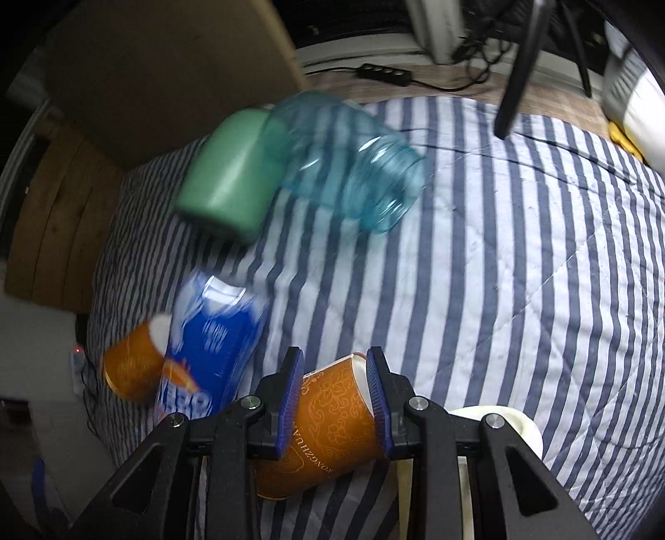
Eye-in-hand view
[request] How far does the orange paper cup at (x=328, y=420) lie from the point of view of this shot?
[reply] 9.8 cm
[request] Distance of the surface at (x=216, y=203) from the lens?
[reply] 16.1 cm
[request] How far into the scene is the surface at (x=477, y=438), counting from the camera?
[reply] 6.2 cm
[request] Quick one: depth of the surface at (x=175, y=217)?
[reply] 28.1 cm
